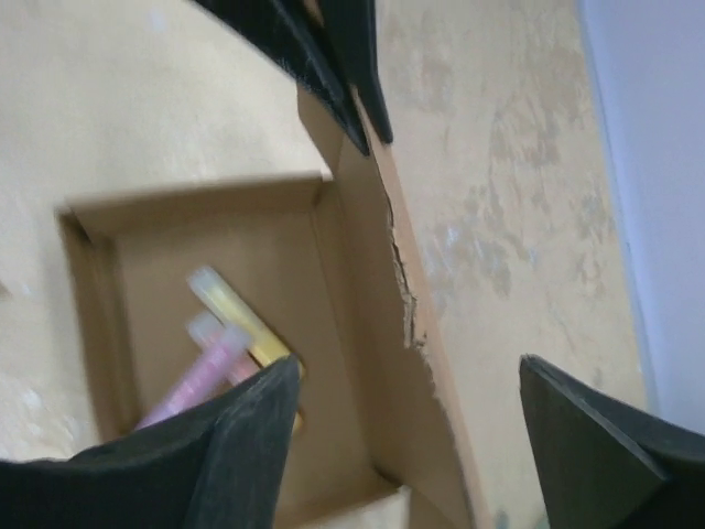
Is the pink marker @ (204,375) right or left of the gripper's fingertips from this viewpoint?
left
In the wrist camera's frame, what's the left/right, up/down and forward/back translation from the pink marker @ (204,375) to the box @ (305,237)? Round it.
right: 6 cm, up: 11 cm, forward: 8 cm
